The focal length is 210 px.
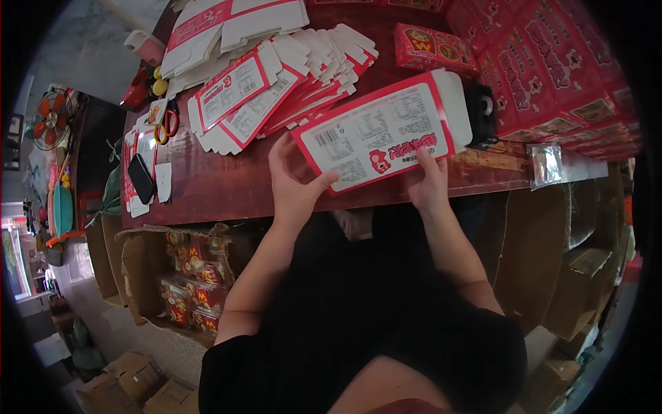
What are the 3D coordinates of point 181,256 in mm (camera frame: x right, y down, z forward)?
(-577, 216, 684)

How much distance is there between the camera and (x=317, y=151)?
11.71 inches

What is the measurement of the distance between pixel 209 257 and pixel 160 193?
304 mm

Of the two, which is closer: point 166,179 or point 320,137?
point 320,137

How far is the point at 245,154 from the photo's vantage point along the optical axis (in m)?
0.445

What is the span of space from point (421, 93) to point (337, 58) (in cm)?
28.9

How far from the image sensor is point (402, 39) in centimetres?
35.7

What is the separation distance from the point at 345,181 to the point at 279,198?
10.1cm

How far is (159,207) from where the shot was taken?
458mm

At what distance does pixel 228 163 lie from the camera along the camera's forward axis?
1.463ft

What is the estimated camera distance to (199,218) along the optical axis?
456 mm

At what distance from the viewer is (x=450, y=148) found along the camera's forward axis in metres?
0.248

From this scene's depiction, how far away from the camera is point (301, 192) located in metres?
0.301

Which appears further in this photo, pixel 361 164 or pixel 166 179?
pixel 166 179

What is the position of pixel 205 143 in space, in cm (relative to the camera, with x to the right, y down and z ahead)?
(-29.6, -14.5, 44.5)

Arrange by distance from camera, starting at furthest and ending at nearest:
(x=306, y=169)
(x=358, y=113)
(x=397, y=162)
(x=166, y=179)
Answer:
(x=166, y=179) → (x=306, y=169) → (x=397, y=162) → (x=358, y=113)

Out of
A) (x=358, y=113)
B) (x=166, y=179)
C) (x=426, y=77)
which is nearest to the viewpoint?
(x=426, y=77)

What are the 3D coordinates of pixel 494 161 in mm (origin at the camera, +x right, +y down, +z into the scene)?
(422, -102, 401)

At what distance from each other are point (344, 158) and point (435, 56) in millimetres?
354

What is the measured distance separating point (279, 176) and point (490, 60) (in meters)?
0.533

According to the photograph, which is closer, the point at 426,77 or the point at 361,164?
the point at 426,77

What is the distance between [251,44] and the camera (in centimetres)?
41.3

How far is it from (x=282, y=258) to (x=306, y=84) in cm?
35.2
